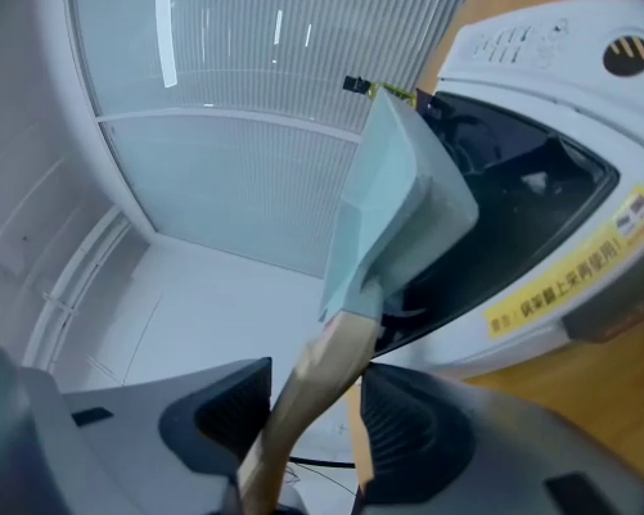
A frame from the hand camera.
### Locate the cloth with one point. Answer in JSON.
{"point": null}

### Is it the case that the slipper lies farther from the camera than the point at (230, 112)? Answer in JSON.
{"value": null}

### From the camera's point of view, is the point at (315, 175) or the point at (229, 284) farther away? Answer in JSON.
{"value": "point at (229, 284)"}

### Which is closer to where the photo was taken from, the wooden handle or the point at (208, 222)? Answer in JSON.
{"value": "wooden handle"}

